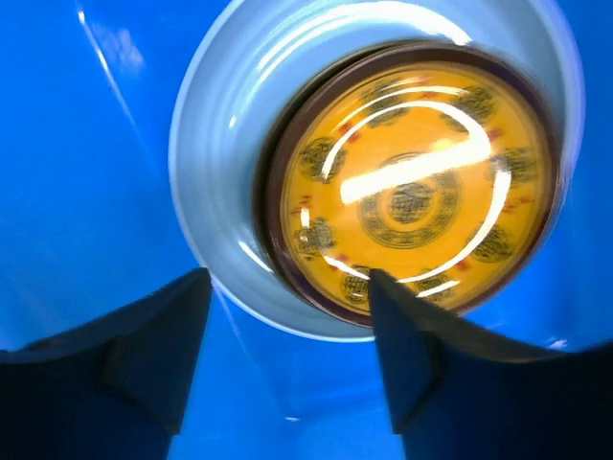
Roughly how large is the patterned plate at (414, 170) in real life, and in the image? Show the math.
Physical size ≈ 15.1 cm
Opposite edges: (344, 319), (478, 52)
Size in pixels = sqrt((478 - 344)^2 + (319 - 52)^2) = 299 px
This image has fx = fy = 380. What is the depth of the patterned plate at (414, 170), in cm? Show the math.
Depth = focal length * physical size / size in pixels = 380 * 15.1 / 299 = 19.2 cm
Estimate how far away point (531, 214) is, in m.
0.202
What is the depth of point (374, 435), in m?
0.277
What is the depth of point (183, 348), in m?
0.116
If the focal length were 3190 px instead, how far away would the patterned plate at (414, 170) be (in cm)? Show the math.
Depth = focal length * physical size / size in pixels = 3190 * 15.1 / 299 = 161.1 cm
